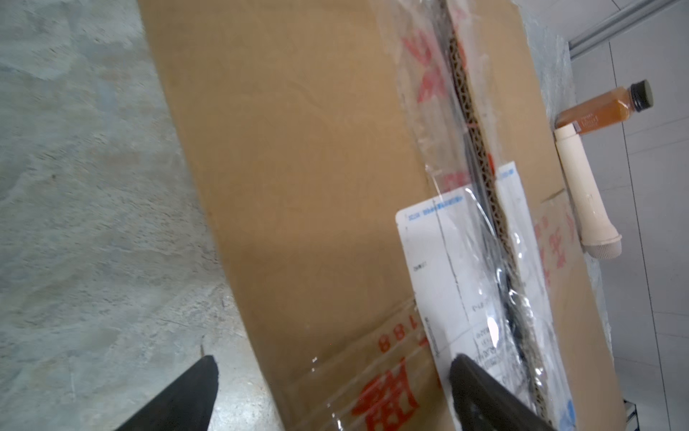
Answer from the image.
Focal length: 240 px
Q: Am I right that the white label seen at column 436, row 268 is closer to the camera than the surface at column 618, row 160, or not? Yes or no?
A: Yes.
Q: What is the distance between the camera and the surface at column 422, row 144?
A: Close to 10 cm.
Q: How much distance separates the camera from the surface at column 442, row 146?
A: Maybe 11 cm.
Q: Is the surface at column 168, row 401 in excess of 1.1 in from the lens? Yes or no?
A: Yes.
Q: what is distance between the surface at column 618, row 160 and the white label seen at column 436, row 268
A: Close to 72 cm.
